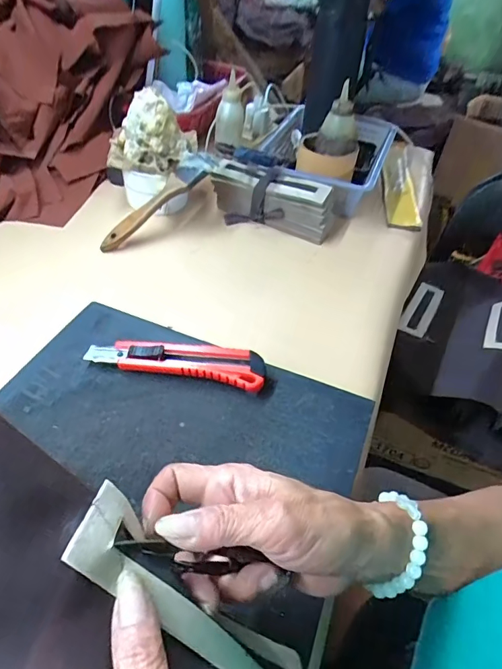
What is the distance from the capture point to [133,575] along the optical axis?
0.180 metres

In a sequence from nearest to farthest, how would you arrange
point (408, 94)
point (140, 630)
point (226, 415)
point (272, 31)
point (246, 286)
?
point (140, 630) < point (226, 415) < point (246, 286) < point (272, 31) < point (408, 94)

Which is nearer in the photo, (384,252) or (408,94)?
(384,252)

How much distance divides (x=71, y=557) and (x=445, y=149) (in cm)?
159.2

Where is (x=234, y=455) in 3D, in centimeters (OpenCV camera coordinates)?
(-1.3, 9.5, 34.3)

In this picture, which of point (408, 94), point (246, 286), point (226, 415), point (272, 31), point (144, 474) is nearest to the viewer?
point (144, 474)

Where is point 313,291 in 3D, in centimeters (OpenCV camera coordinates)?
(8.6, -5.9, 60.1)

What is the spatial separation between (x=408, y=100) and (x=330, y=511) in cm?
185.3

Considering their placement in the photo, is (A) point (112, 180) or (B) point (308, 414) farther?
(A) point (112, 180)

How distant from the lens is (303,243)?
570 millimetres

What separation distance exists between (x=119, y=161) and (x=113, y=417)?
33.6 centimetres

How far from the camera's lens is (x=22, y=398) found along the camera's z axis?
36.3 cm

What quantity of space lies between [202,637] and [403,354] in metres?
0.536

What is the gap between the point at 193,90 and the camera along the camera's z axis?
2.131 ft

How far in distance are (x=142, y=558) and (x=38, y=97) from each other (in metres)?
0.639

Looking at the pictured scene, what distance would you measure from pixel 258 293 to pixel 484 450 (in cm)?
36.2

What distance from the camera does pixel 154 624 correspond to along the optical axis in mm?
168

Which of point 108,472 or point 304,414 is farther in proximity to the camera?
point 304,414

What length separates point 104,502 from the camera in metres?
0.192

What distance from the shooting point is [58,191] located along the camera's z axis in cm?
62.2

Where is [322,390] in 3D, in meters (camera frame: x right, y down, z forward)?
(0.063, 0.050, 0.388)

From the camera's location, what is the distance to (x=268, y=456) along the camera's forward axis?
0.342 metres

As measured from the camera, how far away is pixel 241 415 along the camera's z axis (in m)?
0.367
